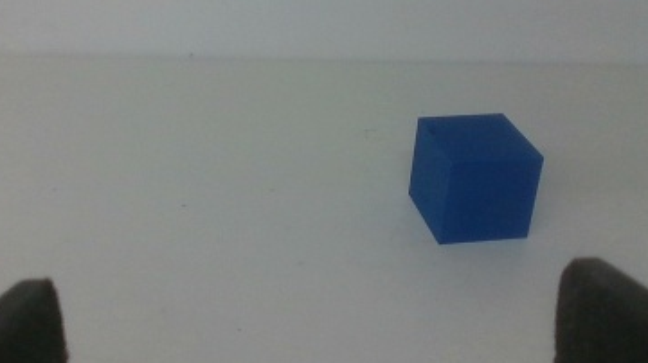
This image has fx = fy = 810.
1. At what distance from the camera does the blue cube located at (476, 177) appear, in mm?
422
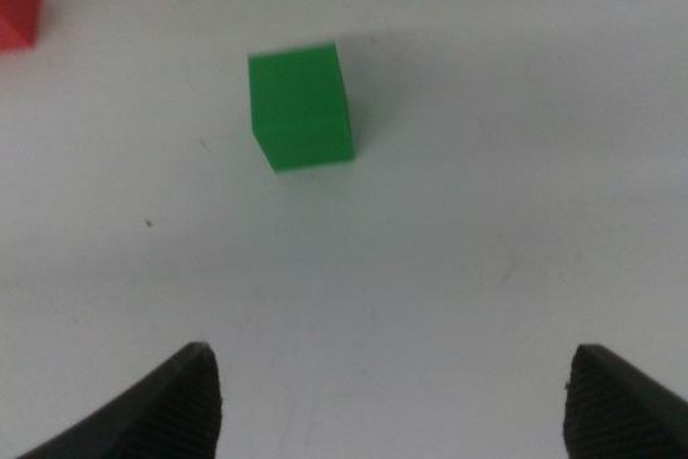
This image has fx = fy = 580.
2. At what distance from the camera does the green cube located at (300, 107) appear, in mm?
319
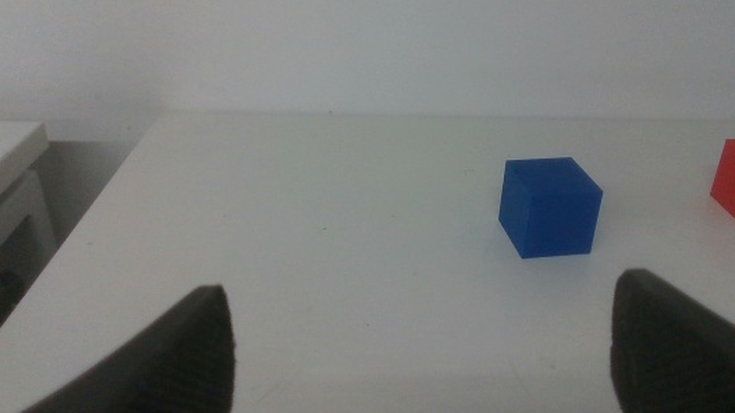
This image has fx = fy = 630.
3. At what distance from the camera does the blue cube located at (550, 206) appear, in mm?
423
